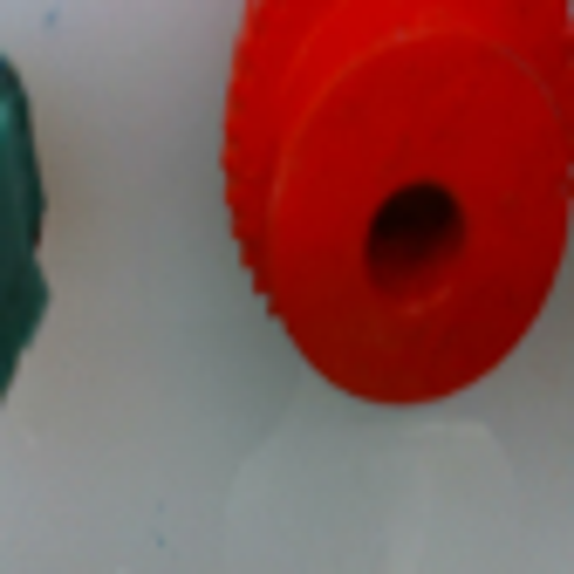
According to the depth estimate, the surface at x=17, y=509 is 29.6 cm from the camera.
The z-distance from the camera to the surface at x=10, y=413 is 28.0 cm.
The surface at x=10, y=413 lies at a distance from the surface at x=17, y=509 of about 7.2 cm.
